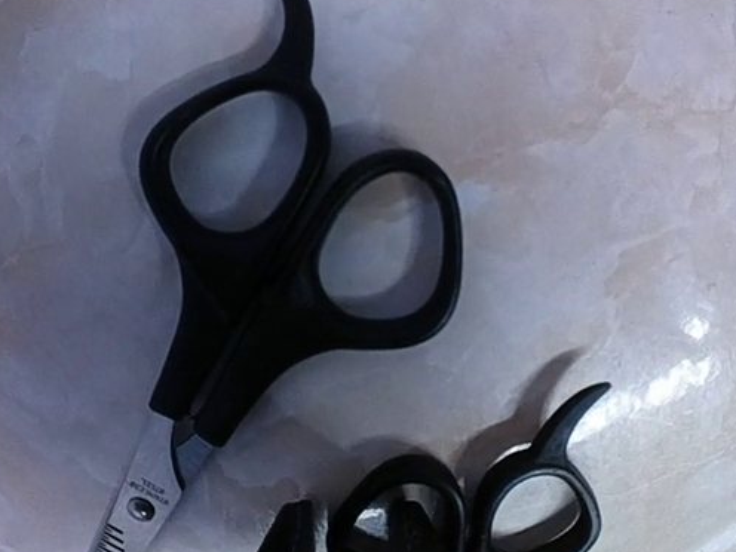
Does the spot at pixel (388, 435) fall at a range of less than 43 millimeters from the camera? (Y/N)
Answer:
N
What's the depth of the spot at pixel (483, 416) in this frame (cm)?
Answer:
Around 9.2 centimeters.
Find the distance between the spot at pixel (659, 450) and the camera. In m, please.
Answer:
Around 0.095 meters.
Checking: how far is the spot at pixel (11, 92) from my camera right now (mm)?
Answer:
About 76 millimeters from the camera.
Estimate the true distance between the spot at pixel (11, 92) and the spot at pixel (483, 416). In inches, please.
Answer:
I get 4.1 inches.
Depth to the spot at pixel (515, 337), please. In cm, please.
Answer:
8.8 centimeters.
